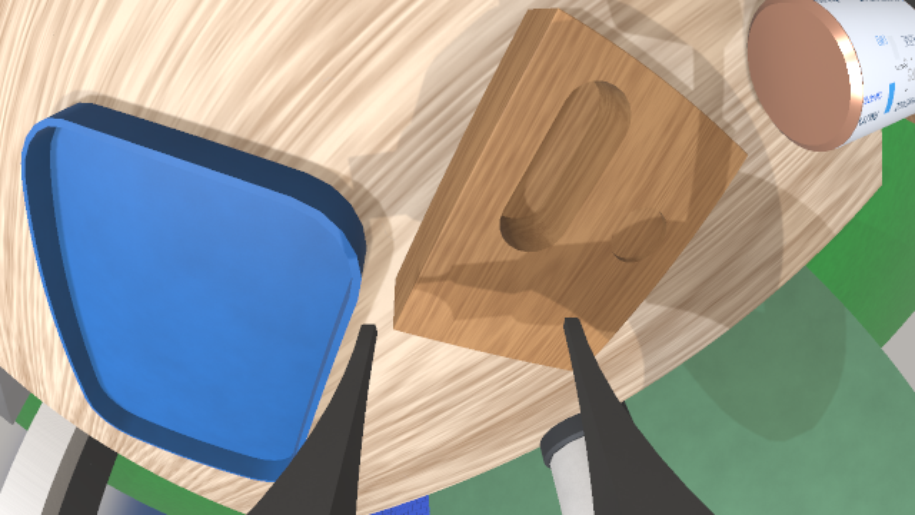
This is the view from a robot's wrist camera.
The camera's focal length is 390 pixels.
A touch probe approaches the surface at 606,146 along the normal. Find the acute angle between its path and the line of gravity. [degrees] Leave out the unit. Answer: 90
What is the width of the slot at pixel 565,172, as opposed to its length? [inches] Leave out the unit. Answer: 1.1
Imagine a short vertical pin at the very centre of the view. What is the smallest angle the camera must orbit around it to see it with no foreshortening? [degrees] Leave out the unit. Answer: 55
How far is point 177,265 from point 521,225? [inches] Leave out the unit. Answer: 7.3
